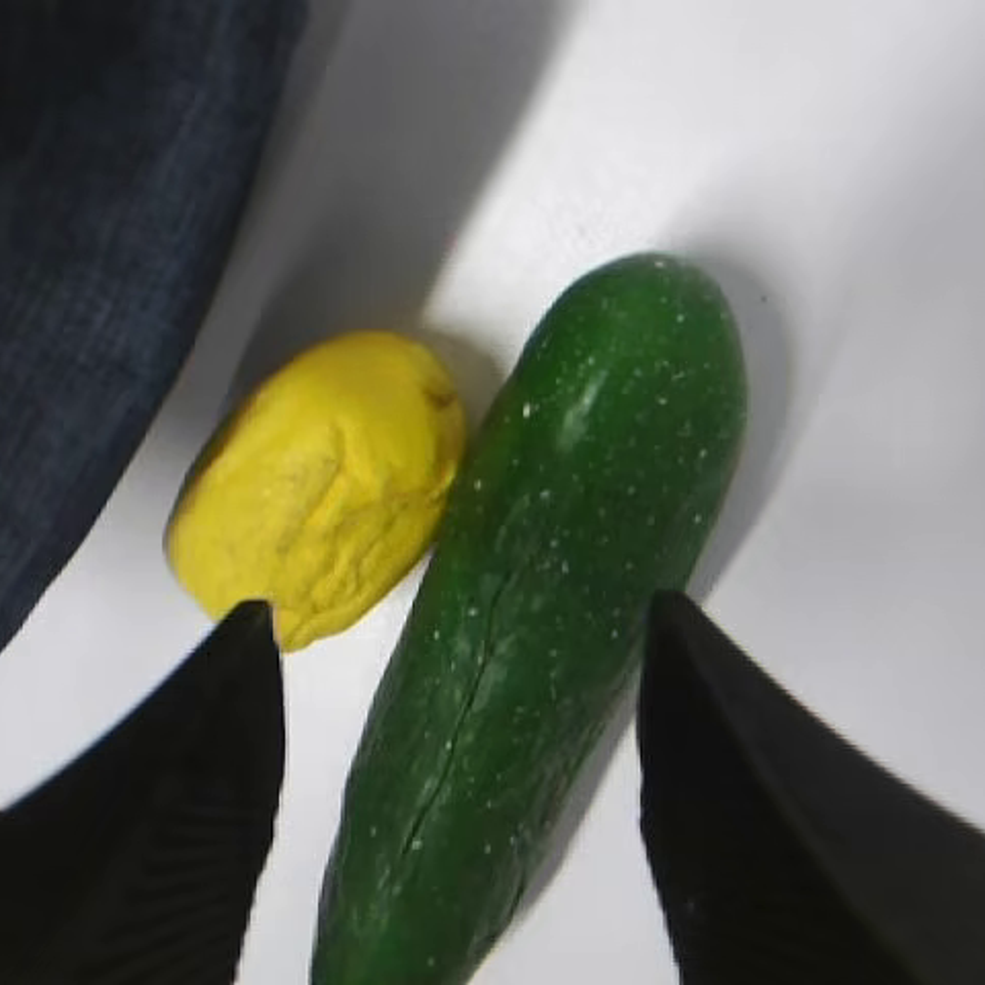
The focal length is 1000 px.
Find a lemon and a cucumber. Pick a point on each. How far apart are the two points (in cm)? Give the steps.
Lemon: at (325, 481), depth ≈ 18.5 cm
Cucumber: at (561, 598), depth ≈ 17.7 cm
Gap in the image plane ≈ 4.7 cm
Depth gap = 18.5 − 17.7 = 0.8 cm
Total distance = √(gap in the image plane² + depth gap²) = √(4.7² + 0.8²) = 4.8 cm
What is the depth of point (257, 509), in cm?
19.0
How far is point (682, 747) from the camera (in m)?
0.101
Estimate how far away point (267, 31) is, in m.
0.156
